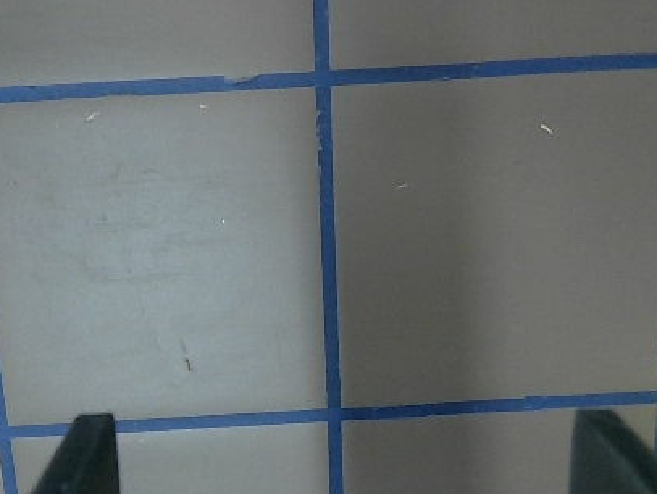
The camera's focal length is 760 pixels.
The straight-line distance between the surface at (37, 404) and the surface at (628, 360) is 42.0 centimetres.
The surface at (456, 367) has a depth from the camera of 54.0 centimetres.
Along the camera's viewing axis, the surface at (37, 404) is 52.6 centimetres out.
